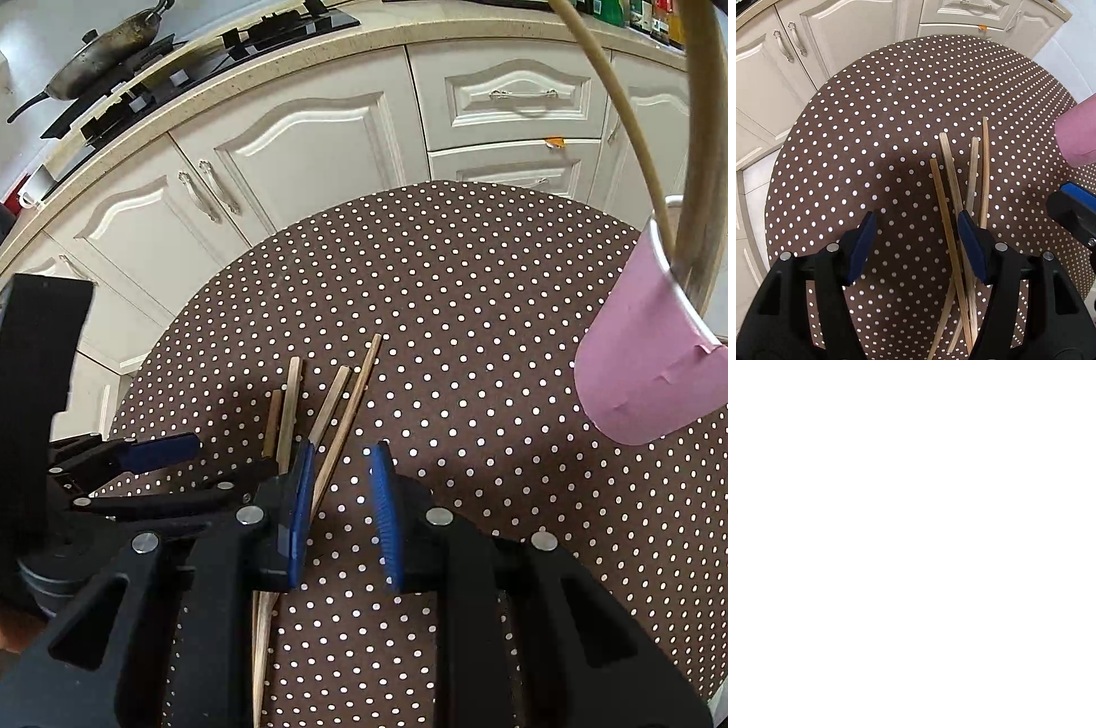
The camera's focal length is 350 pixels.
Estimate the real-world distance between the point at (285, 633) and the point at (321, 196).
approx 656 mm
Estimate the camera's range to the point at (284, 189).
I'd say 571 mm.
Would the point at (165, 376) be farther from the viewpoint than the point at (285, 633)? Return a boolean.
true
